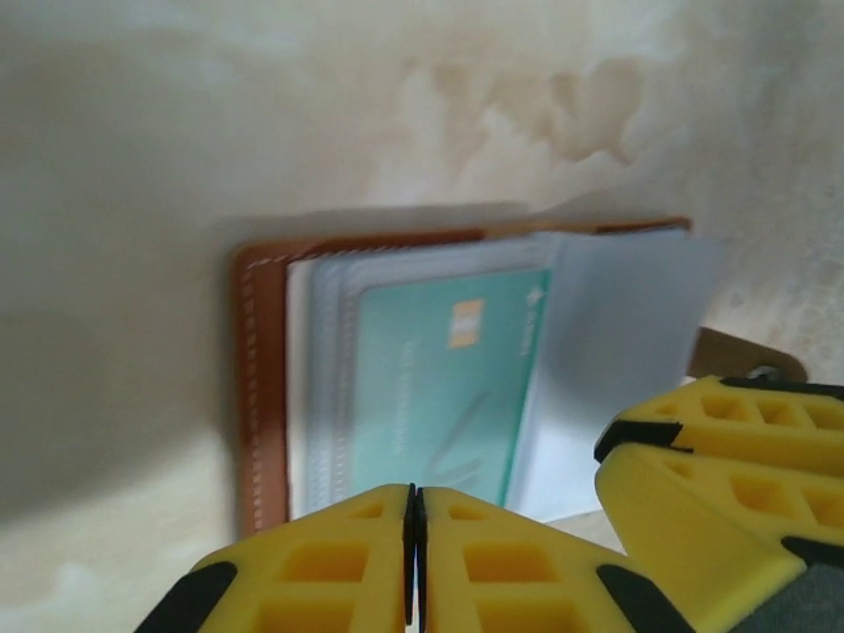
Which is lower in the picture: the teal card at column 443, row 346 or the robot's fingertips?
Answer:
The robot's fingertips are lower in the picture.
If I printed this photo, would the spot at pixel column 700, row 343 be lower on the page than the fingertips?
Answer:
Nope.
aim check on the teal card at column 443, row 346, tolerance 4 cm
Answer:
Yep
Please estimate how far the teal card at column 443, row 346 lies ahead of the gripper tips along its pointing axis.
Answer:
Ignoring sideways offset, the teal card at column 443, row 346 is ahead of the fingertips along the gripper's pointing direction by 3.2 cm.
